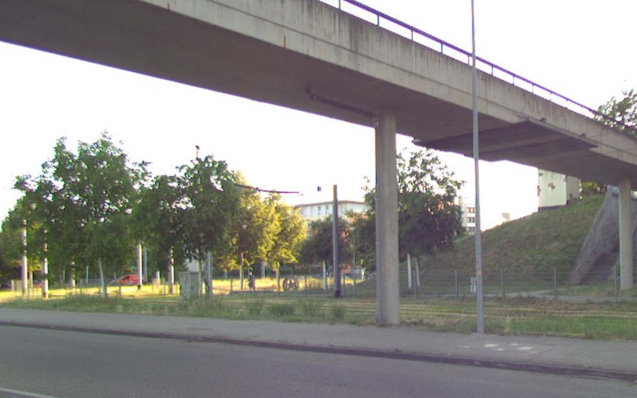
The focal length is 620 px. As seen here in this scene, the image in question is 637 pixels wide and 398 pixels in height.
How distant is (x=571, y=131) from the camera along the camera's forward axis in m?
22.2

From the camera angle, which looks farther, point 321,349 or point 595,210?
point 595,210

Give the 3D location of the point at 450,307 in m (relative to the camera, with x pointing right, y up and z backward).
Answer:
(5.76, -4.58, -26.29)

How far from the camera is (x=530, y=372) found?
936 cm

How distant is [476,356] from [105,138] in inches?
918

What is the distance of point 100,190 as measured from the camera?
1139 inches

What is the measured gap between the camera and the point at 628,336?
12.0 meters

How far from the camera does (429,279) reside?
140ft

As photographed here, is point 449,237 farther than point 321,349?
Yes

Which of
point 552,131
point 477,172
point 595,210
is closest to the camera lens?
point 477,172

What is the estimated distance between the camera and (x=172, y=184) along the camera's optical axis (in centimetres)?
2393

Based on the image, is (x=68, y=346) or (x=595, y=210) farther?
(x=595, y=210)

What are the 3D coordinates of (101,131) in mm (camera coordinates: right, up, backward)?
(-9535, 2822, -29651)

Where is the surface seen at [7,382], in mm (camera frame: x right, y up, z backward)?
(-4363, -2550, -9223)

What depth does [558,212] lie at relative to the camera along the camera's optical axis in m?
43.5

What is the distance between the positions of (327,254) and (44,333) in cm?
2363

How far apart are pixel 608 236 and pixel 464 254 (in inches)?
390

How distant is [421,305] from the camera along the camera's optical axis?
28.2 m

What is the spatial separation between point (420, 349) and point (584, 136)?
45.1 feet

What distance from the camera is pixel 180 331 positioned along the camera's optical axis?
1696cm

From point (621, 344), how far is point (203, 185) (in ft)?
58.7

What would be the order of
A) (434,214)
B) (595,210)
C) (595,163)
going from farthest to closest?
(595,210), (434,214), (595,163)

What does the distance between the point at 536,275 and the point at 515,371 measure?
29.7 meters
